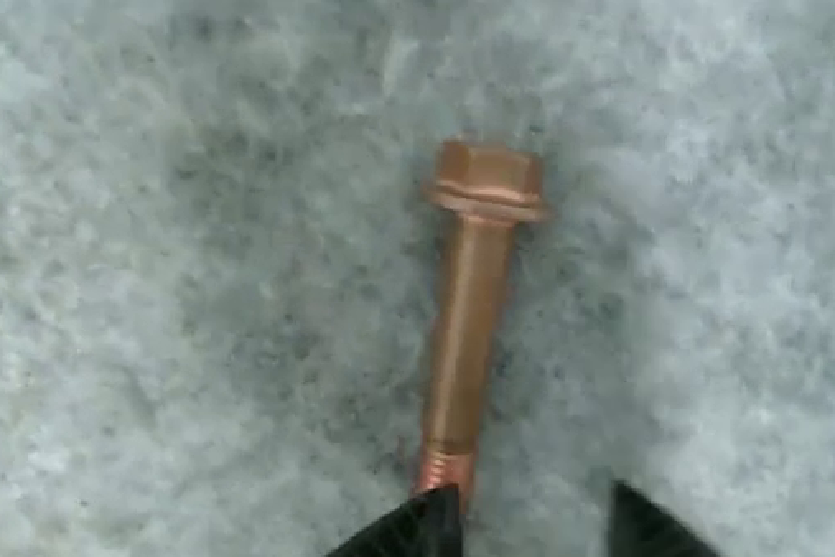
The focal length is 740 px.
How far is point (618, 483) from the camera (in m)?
0.13
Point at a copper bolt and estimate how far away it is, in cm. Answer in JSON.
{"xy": [485, 183], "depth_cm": 10.5}
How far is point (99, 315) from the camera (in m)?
0.13
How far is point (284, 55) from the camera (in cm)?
11.6
